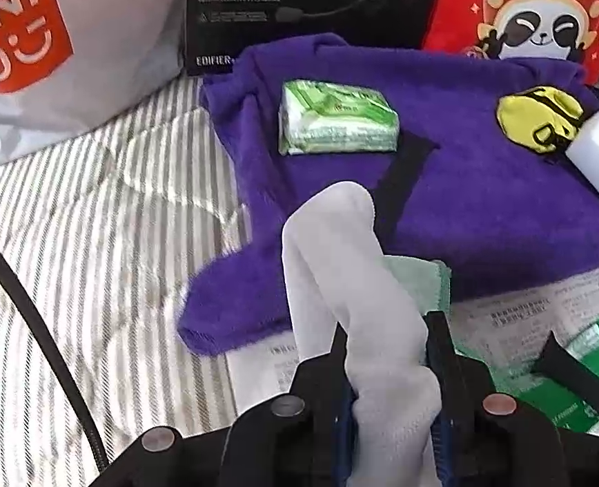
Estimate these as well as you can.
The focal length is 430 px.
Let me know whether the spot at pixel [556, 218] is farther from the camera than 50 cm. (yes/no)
No.
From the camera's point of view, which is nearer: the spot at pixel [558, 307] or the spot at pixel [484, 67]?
spot at pixel [558, 307]
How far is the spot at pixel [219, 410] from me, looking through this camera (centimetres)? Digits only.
17.9
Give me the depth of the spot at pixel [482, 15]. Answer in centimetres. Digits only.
31.2
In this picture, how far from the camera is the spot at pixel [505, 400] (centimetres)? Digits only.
7.5
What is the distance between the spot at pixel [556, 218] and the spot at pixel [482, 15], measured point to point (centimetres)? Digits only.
19.7
